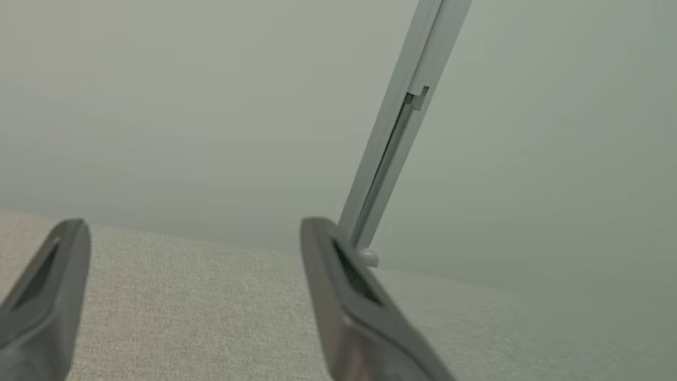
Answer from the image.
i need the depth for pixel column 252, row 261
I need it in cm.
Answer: 45.1 centimeters
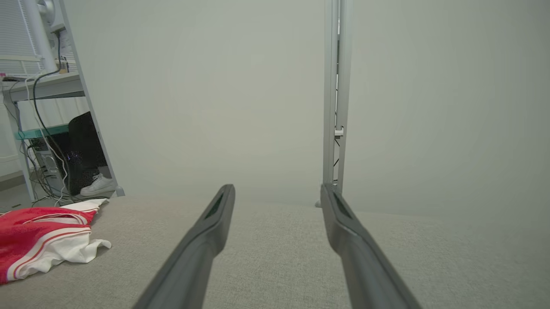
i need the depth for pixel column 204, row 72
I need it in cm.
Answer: 68.7 centimeters
